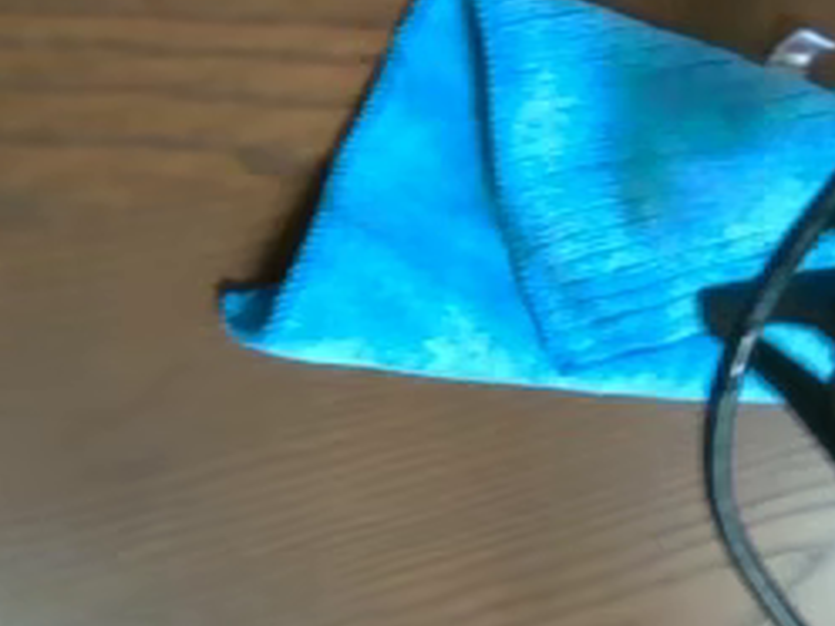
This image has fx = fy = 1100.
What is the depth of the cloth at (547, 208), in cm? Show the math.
Real size ≈ 13.0 cm
Edge pixels: (492, 380), (610, 12)
Size in pixels = sqrt((610 - 492)^2 + (380 - 12)^2) = 386 px
Distance from the camera = focal length * real size / size in pixels = 1100 * 13.0 / 386 = 37.0 cm
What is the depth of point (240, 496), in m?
0.33
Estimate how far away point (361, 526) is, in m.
0.35
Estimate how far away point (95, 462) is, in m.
0.31
